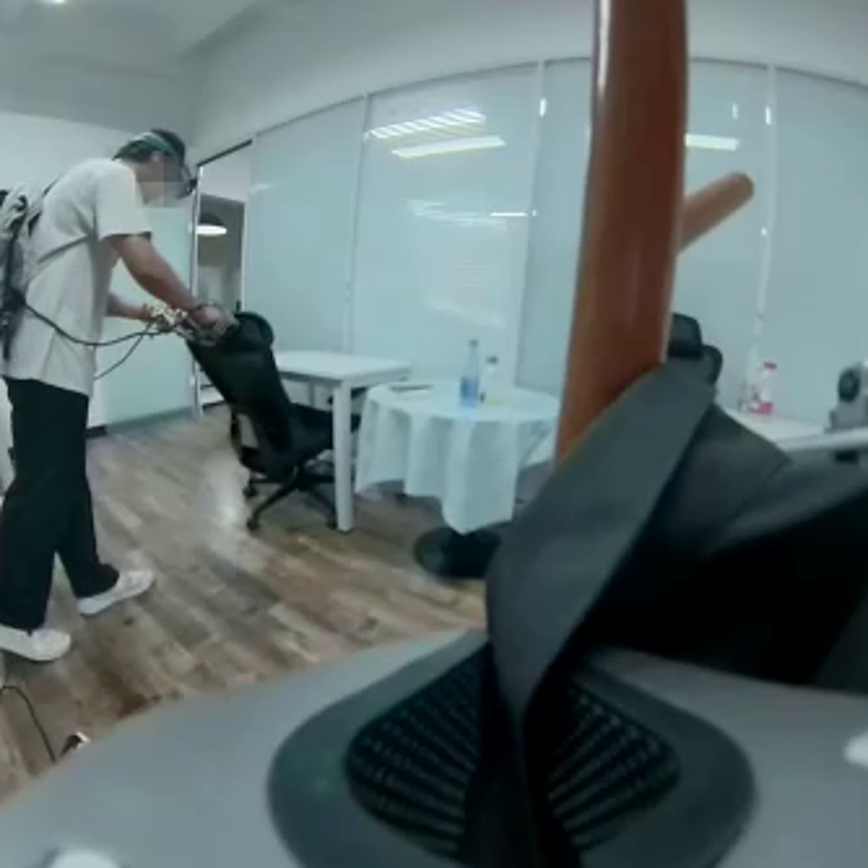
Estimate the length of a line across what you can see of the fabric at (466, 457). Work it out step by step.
Real size: about 56.6 cm
Edges: (360, 447), (526, 464)
Size in pixels = sqrt((526 - 360)^2 + (464 - 447)^2) = 167 px
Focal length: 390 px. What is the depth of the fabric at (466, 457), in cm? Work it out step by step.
Distance from the camera = focal length * real size / size in pixels = 390 * 56.6 / 167 = 132.2 cm
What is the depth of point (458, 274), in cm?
198.7
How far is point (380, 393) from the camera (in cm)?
140.4
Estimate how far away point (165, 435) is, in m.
2.850
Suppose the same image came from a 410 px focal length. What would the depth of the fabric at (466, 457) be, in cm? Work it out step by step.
Distance from the camera = focal length * real size / size in pixels = 410 * 56.6 / 167 = 139.0 cm
